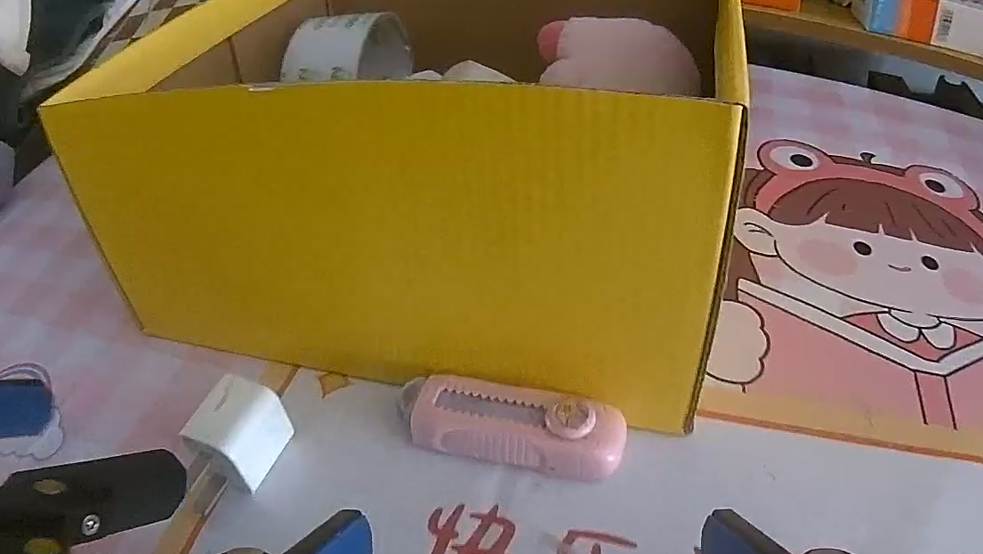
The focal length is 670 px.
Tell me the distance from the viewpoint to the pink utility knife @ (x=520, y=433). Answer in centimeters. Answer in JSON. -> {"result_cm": 20.6}
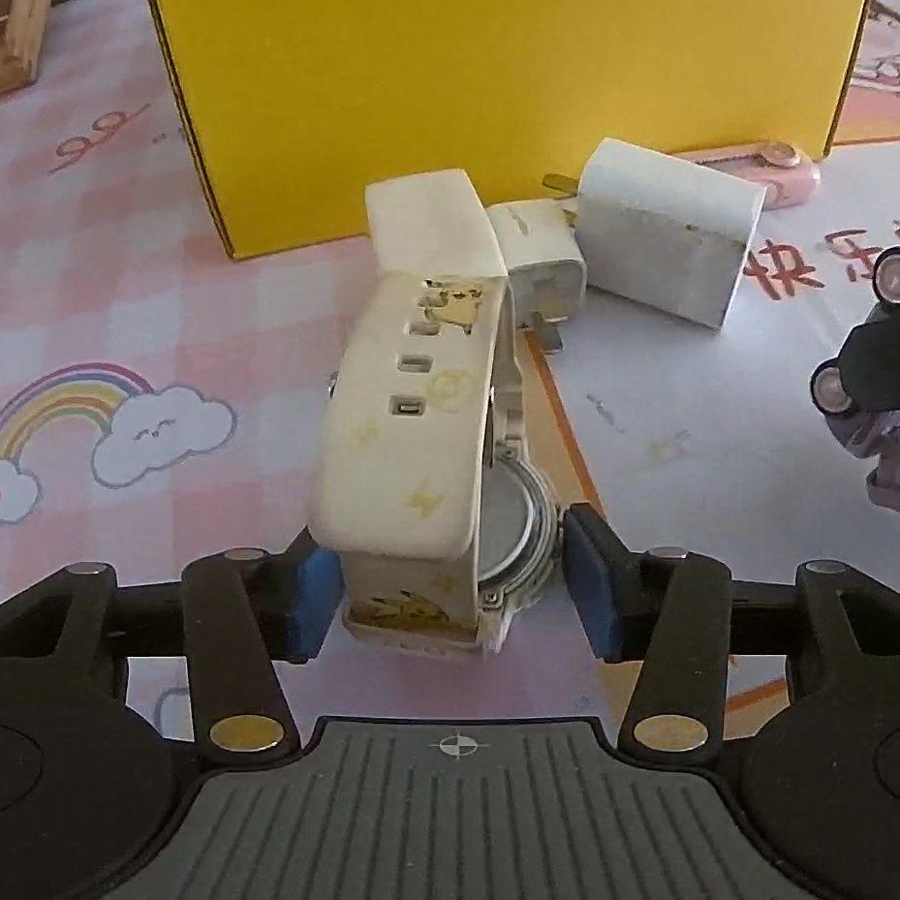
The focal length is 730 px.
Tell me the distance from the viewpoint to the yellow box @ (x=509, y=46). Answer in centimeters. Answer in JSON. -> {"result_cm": 20.3}
